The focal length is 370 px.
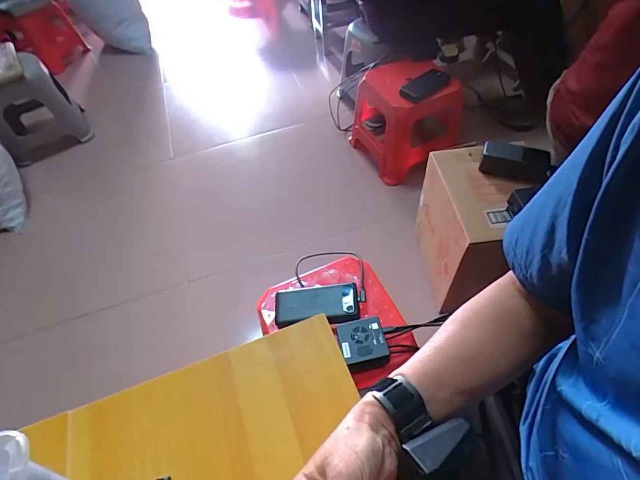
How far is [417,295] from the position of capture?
104.5 centimetres

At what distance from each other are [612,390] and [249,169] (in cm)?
102.0

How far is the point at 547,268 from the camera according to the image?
31.7 centimetres

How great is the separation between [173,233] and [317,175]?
0.494 m

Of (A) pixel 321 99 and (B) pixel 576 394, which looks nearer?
(B) pixel 576 394

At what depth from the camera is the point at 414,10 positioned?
1070mm

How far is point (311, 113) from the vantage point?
1.444 m

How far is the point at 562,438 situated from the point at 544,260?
153mm

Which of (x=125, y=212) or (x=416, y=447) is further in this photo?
(x=125, y=212)

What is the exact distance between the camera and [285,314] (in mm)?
674

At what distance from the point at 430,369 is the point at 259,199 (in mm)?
883

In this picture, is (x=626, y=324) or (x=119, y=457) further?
(x=119, y=457)

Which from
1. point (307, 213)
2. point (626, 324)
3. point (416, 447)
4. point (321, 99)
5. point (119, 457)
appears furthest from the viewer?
point (321, 99)

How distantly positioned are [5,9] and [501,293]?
2.057 metres

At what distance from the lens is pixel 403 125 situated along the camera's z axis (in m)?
1.099

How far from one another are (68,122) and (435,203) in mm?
1305

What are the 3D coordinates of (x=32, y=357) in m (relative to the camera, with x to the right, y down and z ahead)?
(-0.750, 0.307, 0.966)

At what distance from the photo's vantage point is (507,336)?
366 millimetres

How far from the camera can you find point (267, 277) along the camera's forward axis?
1050 mm

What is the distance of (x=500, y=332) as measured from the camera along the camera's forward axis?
1.207 ft

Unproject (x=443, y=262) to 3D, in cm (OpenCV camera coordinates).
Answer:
(28.4, 5.1, 85.1)

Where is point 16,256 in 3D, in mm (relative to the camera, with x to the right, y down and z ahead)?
(-973, 51, 1187)

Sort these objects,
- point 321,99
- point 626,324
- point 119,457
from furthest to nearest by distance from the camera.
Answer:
point 321,99 → point 119,457 → point 626,324
